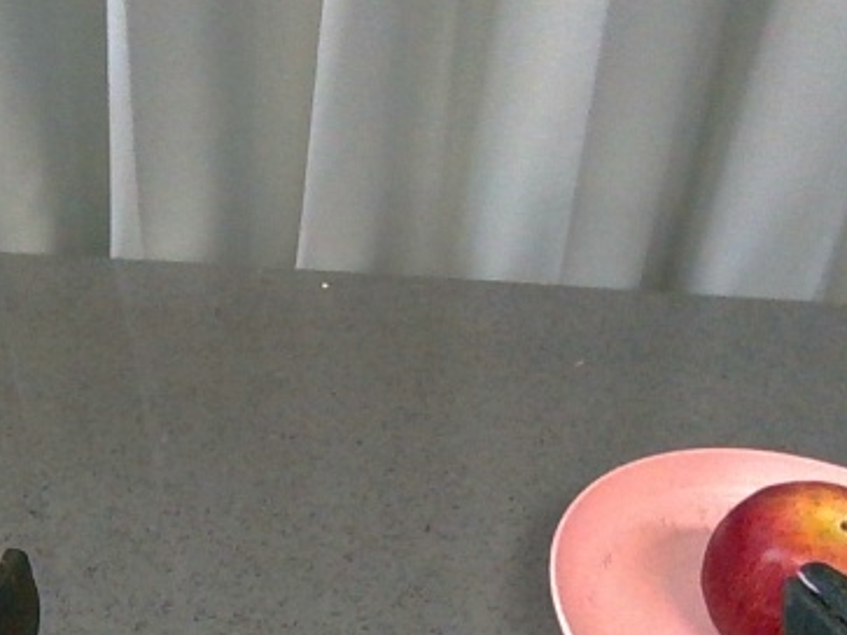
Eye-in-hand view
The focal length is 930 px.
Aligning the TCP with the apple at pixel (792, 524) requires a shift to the right.
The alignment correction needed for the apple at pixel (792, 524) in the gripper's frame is 179mm right and 156mm down.
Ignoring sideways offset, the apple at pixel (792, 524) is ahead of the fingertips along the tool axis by 212mm.
